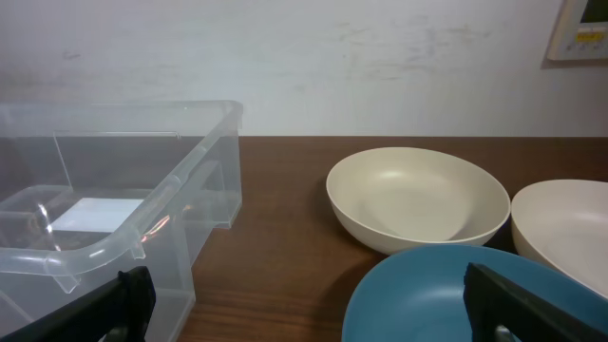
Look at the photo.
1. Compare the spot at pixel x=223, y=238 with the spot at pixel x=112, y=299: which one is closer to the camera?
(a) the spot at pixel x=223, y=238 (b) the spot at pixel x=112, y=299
b
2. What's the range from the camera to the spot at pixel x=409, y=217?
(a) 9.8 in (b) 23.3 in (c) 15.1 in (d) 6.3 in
c
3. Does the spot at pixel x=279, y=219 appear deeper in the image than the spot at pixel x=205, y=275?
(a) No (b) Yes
b
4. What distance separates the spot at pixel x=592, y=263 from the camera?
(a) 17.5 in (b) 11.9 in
b
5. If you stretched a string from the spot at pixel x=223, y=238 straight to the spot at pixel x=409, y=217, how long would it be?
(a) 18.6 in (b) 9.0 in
b
